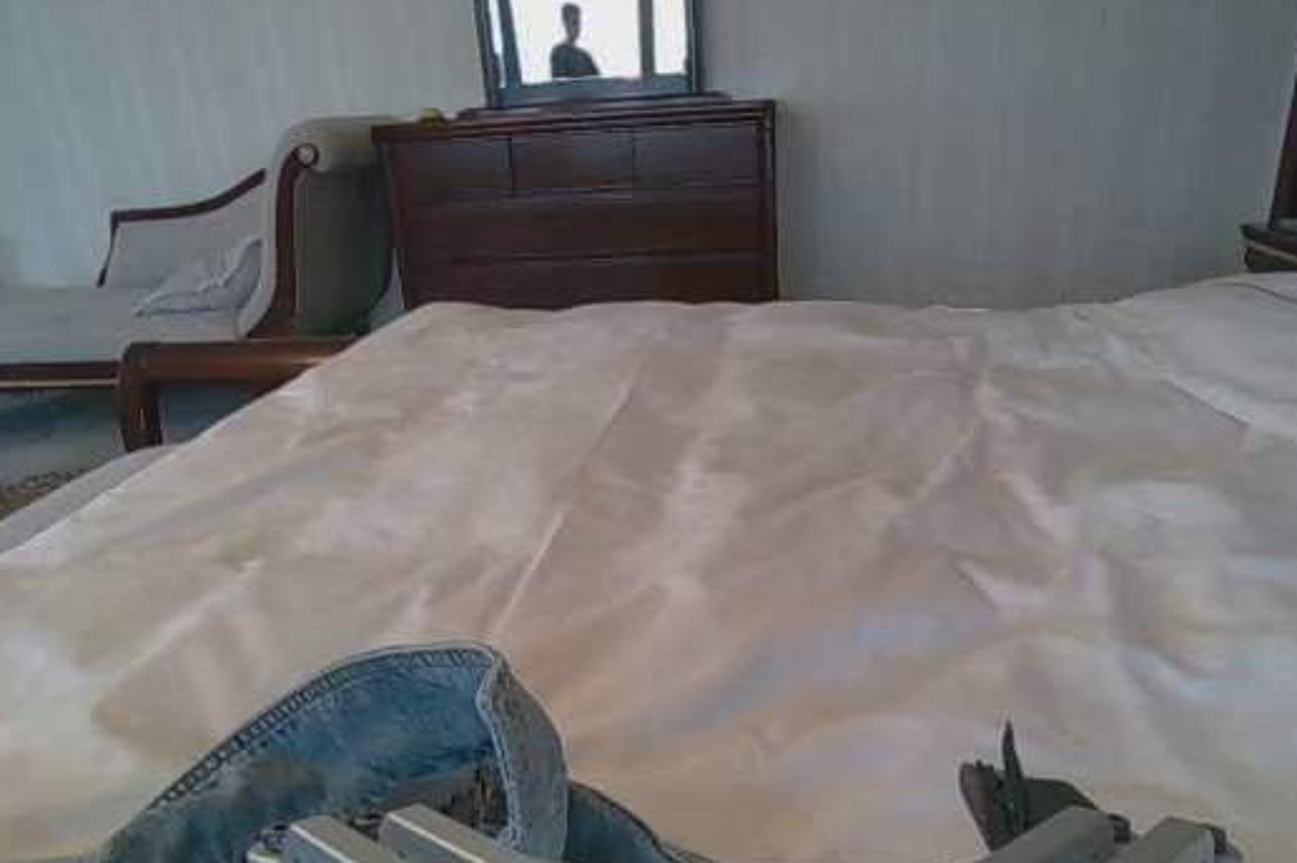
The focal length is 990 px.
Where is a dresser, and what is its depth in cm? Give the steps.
Location: (645, 199)
Opposite edges: (390, 211), (773, 197)
Size in pixels = √((773 − 390)² + (211 − 197)²) = 383 px
Physical size ≈ 113.6 cm
Distance = focal length × physical size ÷ size in pixels = 990 × 113.6 ÷ 383 = 293.6 cm
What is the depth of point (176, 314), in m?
2.91
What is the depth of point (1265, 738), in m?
0.49
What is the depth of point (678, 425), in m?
0.97
